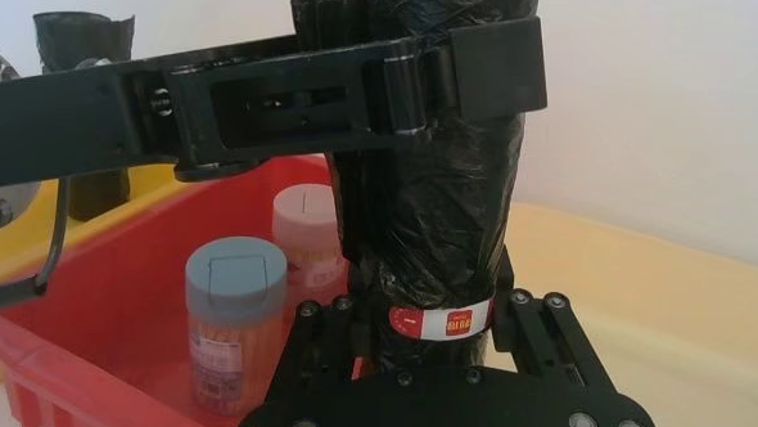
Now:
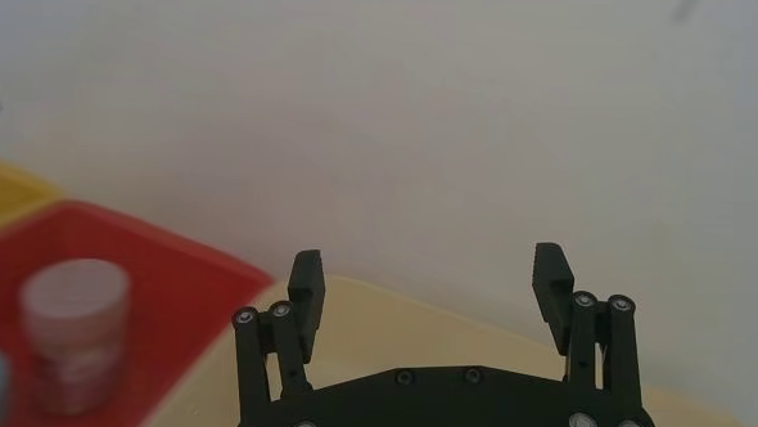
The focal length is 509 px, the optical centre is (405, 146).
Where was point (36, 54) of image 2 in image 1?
[226, 29]
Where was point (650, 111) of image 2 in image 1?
out of view
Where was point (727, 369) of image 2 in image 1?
out of view
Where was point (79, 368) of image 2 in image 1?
[317, 275]
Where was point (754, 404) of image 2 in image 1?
out of view
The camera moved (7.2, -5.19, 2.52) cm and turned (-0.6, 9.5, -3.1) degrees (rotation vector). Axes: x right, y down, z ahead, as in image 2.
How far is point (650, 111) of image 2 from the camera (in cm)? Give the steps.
Match in image 1: out of view, so can't triangulate
Depth by eye ≈ 34.5 cm
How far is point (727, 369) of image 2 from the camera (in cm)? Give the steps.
Match in image 1: out of view, so can't triangulate
Depth by eye ≈ 39.0 cm
